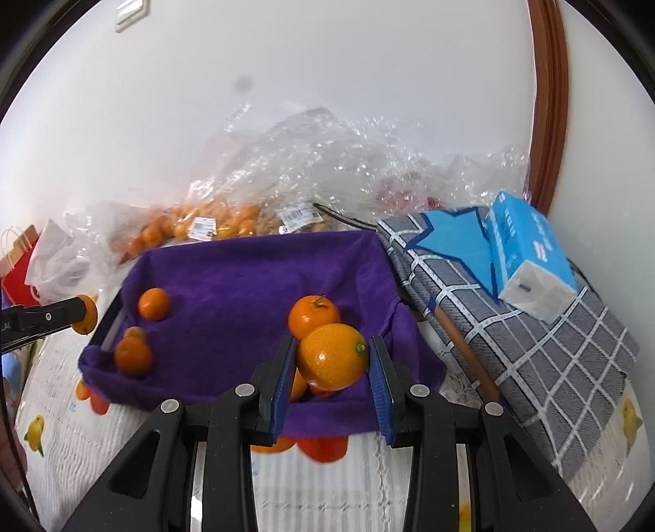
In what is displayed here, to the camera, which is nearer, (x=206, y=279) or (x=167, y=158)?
(x=206, y=279)

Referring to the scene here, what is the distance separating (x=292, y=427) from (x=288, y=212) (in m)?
0.269

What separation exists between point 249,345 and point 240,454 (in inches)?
6.99

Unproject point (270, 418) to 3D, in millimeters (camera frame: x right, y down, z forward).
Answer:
(-19, 42, 67)

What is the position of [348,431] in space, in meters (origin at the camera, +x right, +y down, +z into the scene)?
(0.011, 0.106, 0.152)

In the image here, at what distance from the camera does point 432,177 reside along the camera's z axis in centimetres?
36.1

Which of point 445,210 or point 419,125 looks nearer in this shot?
point 445,210

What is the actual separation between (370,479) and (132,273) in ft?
1.155

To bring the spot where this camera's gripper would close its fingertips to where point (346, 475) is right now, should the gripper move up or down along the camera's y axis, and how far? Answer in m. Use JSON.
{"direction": "down", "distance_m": 0.099}

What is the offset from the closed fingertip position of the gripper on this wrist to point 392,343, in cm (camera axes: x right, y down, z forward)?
(4.6, 1.4, 6.1)

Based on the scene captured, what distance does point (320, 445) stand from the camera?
0.153 m

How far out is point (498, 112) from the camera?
31.5cm

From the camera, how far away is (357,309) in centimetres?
23.7

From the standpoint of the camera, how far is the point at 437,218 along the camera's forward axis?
0.281 metres

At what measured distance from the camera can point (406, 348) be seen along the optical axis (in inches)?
6.90

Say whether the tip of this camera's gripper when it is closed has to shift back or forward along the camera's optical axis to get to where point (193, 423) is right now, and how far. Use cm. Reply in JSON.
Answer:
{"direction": "back", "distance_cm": 6.9}

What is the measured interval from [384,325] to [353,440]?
0.307 feet

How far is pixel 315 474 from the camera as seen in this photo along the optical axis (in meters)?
0.137

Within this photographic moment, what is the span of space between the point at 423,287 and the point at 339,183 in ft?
0.718

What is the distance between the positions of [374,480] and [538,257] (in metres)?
0.228

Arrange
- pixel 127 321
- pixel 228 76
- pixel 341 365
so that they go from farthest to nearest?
pixel 228 76 > pixel 127 321 > pixel 341 365

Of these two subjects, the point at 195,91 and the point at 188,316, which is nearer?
the point at 188,316

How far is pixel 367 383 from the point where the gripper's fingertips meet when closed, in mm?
71

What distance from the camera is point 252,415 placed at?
6.8cm

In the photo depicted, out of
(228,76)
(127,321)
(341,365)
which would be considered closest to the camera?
(341,365)

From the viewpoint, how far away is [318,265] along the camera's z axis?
0.288m

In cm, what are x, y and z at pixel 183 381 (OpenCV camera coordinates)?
(-13.5, 9.3, 18.7)
